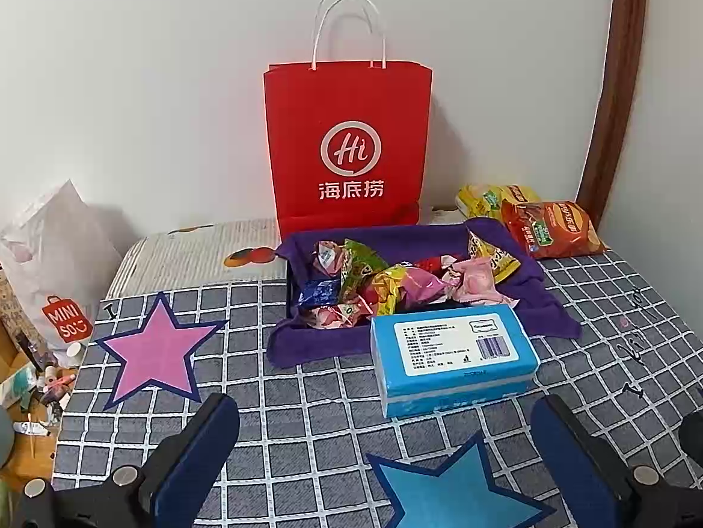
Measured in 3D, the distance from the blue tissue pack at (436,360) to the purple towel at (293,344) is 15 cm.
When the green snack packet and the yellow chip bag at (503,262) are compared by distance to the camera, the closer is the green snack packet.
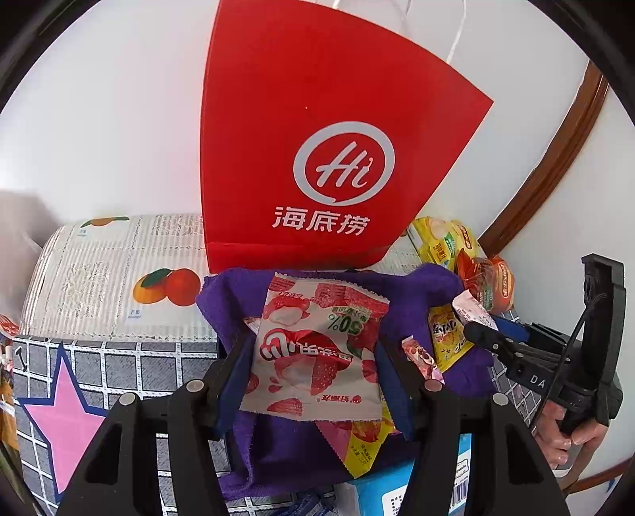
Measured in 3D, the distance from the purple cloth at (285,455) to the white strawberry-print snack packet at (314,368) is 14 cm.
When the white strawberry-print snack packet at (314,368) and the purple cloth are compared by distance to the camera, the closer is the white strawberry-print snack packet.
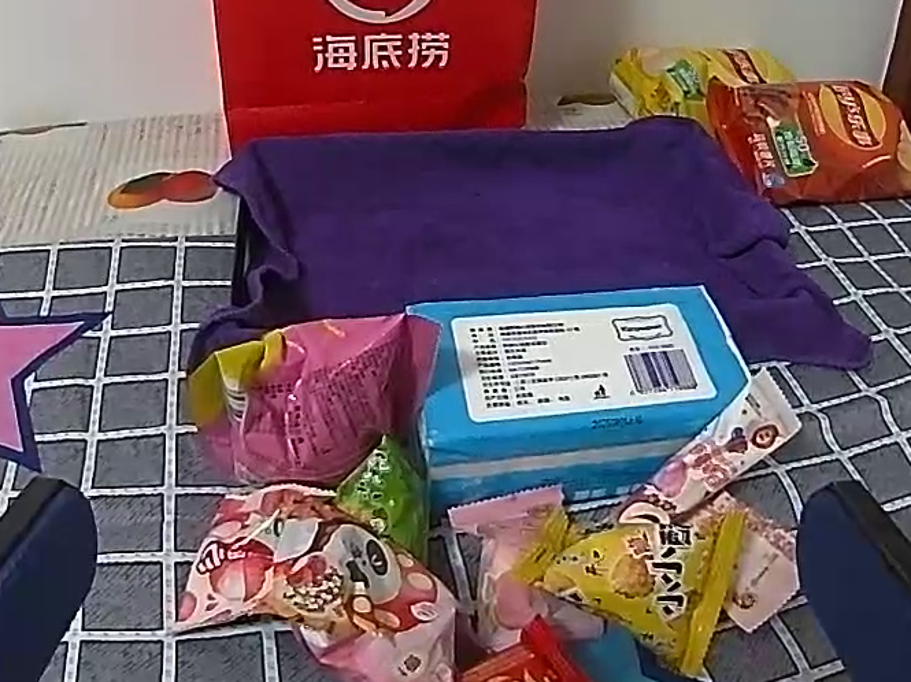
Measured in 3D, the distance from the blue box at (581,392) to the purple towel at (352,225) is 24 cm.
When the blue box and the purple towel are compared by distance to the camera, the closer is the blue box.
